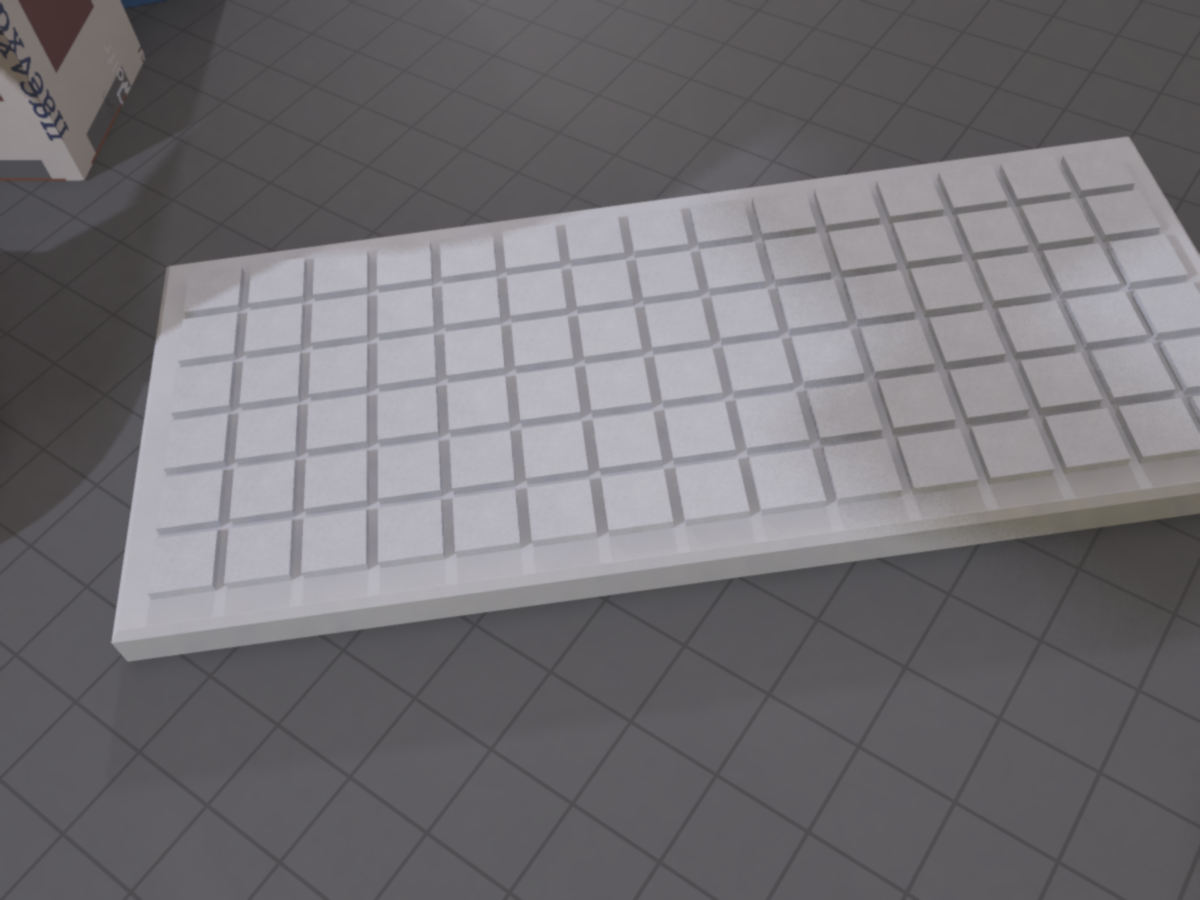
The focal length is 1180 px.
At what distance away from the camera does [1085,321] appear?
31.9 cm

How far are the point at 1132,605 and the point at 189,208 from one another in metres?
0.313

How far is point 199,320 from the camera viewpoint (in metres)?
0.344

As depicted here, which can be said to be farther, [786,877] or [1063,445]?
[1063,445]

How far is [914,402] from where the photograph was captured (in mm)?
307

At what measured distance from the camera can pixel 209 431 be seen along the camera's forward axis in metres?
0.319

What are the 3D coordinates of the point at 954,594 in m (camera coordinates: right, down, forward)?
(0.088, 0.036, 0.292)

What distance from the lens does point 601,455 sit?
11.99 inches

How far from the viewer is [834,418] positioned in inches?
12.05

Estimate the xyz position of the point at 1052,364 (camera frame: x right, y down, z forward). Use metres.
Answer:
(0.119, -0.022, 0.311)

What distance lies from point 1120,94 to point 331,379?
278 mm

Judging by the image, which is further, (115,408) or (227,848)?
(115,408)

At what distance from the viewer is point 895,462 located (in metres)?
0.300

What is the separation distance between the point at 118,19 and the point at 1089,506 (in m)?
0.369

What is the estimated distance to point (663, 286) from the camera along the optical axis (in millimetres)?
338

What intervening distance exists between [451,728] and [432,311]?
0.121 meters

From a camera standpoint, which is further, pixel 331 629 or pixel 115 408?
pixel 115 408
